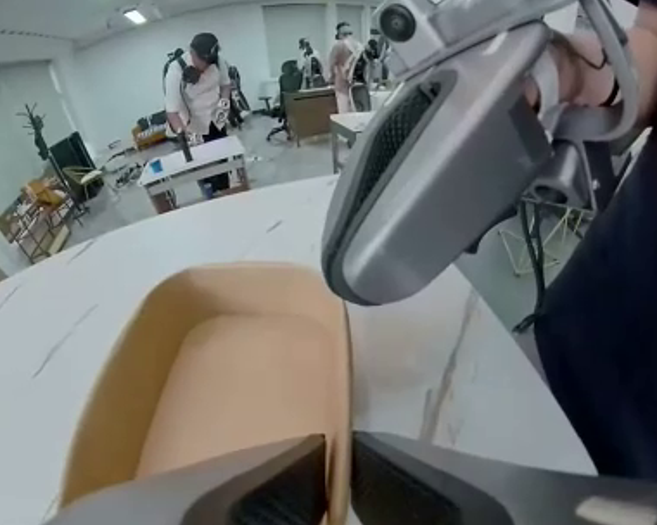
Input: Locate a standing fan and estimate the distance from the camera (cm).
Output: I don't see the standing fan anywhere in the frame.
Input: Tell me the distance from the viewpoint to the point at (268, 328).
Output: 13.3 centimeters.
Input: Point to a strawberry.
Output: I don't see the strawberry anywhere in the frame.
